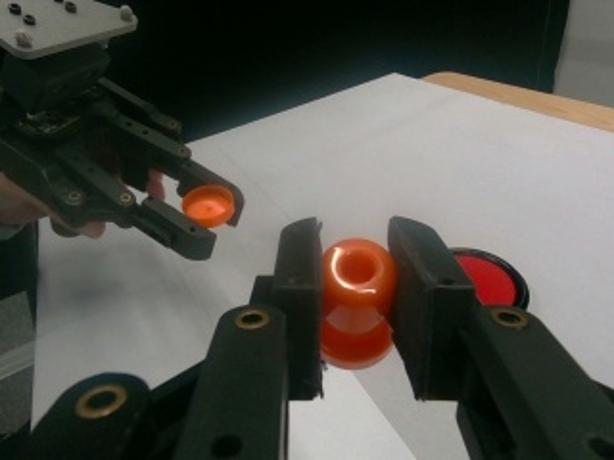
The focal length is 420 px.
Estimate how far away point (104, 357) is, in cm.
25.7
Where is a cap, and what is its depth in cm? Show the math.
Location: (208, 204)
Edge pixels: (183, 206), (235, 206)
Apparent size = 235 - 183 = 52 px
True size ~ 2.7 cm
Distance = focal length * true size / apparent size = 420 * 2.7 / 52 = 21.8 cm
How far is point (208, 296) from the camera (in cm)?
28.9
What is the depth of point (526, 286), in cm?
23.3
